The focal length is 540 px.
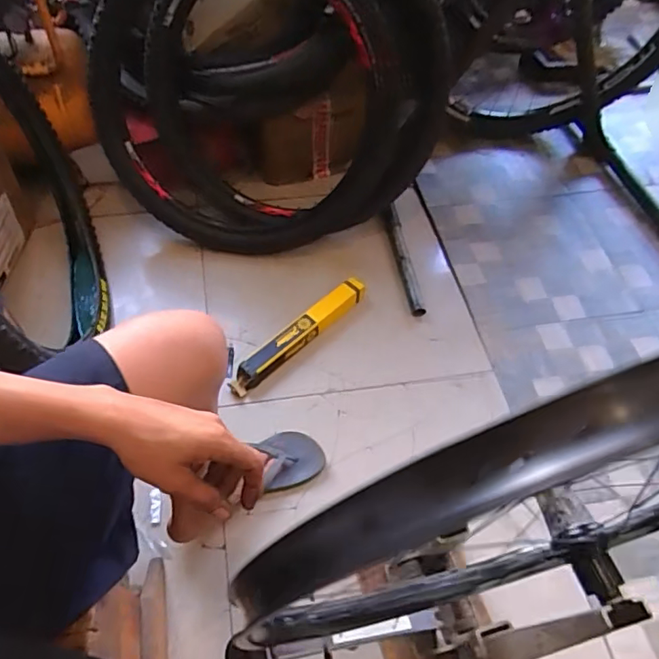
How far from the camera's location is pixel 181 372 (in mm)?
545

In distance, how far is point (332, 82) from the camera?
125.5 centimetres

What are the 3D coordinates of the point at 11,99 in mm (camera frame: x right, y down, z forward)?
(-661, -477, 1089)

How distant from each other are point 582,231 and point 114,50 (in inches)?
48.34

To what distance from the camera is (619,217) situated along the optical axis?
4.825ft

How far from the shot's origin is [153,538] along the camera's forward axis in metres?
0.928

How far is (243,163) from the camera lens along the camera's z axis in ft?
4.675

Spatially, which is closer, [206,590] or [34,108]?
[206,590]

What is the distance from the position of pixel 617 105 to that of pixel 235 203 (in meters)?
1.207

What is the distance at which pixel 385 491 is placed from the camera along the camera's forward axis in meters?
0.271

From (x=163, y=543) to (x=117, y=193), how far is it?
89.8 centimetres

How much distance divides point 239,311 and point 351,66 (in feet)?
1.998

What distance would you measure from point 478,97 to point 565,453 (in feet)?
5.672

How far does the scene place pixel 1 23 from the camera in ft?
3.769

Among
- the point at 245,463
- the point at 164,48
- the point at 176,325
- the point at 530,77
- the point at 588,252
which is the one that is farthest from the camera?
the point at 530,77

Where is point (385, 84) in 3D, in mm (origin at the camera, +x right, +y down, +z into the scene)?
(124, -557, 1251)

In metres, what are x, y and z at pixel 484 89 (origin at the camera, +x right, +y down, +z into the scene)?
(0.480, -0.750, 1.739)

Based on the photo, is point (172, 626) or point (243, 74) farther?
point (243, 74)

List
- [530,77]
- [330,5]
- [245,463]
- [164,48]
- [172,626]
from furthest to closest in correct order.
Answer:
1. [530,77]
2. [164,48]
3. [330,5]
4. [172,626]
5. [245,463]

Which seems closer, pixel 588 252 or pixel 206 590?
pixel 206 590

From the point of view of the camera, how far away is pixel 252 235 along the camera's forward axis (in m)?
1.308

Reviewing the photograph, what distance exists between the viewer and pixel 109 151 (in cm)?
122.8

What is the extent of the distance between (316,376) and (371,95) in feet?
2.198
